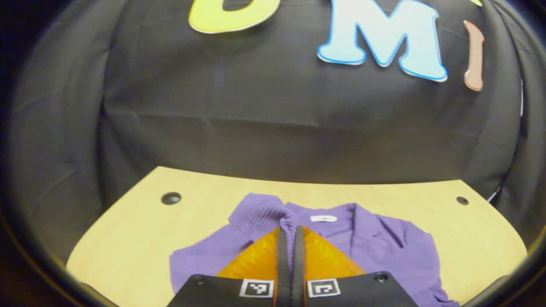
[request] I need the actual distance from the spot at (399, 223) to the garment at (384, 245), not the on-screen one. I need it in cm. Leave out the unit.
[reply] 9.0
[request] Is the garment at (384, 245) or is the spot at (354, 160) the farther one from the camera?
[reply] spot at (354, 160)
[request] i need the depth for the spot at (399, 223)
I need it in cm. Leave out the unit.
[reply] 33.6
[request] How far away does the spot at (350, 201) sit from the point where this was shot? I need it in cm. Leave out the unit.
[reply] 47.0
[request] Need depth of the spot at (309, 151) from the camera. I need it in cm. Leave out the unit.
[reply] 53.2
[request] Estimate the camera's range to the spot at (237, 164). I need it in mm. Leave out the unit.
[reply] 597
